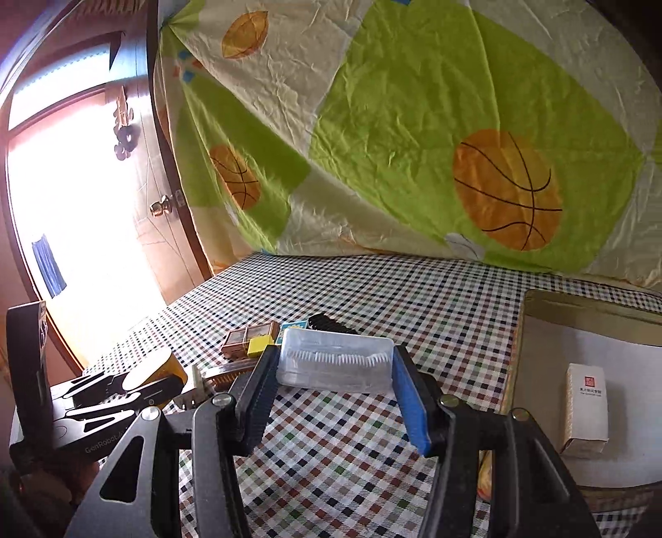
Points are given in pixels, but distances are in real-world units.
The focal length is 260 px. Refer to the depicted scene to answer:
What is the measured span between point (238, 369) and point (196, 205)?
54.9 centimetres

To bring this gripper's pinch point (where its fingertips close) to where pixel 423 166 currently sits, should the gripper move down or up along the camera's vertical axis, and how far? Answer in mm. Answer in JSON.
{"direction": "up", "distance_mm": 195}

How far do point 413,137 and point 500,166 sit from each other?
0.396 feet

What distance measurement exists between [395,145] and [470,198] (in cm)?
12.3

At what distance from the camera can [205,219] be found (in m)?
0.626

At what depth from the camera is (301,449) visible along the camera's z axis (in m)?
0.175

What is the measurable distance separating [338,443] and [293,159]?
1.453 feet

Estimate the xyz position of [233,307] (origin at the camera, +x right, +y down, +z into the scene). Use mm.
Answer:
(-172, 38, 411)

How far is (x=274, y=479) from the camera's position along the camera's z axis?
15.0cm

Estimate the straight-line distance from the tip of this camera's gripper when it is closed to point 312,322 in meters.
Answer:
0.135

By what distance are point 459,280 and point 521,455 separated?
1.052 ft

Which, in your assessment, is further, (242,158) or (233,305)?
(242,158)

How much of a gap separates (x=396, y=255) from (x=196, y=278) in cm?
68.7

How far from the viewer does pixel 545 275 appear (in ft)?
0.946

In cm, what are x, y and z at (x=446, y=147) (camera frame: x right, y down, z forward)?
(14.4, -17.5, 26.7)

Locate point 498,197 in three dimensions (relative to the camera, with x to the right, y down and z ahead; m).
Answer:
(0.210, -0.111, 0.261)

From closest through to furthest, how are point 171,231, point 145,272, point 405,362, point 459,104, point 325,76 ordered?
1. point 405,362
2. point 459,104
3. point 325,76
4. point 171,231
5. point 145,272

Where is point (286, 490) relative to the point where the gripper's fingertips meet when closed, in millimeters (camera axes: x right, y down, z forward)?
(-36, 116, 12)

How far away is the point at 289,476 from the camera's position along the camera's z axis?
0.499 feet

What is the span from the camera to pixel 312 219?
46.5cm

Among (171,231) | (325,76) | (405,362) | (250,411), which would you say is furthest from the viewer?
(171,231)

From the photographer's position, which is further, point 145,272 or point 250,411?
point 145,272

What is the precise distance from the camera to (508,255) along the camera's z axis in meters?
0.302

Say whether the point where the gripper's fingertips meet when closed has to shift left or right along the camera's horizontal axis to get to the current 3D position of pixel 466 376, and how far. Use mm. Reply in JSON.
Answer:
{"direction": "right", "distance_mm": 121}

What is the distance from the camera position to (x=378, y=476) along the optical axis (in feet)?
0.465

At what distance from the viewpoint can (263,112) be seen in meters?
0.373
